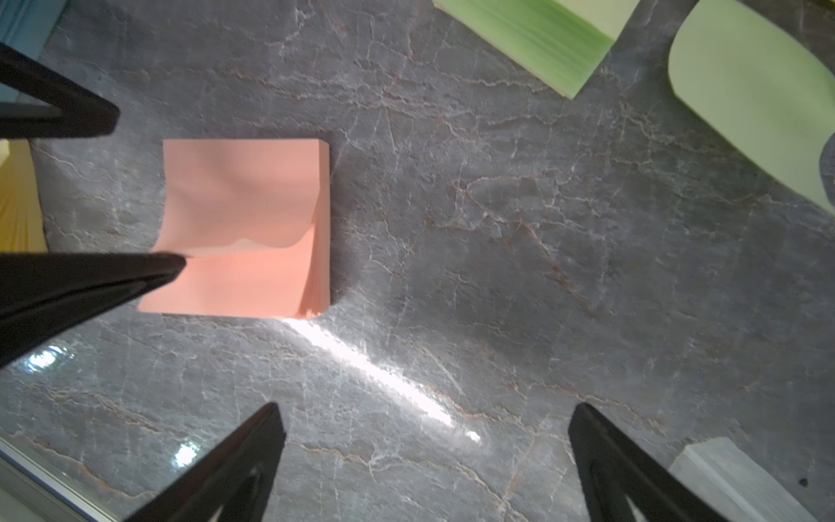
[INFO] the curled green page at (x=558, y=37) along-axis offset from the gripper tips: 2.9 inches.
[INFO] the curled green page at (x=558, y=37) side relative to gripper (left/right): Right.
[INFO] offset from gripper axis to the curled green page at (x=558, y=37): 2.0 inches to the right and 4.2 inches up.
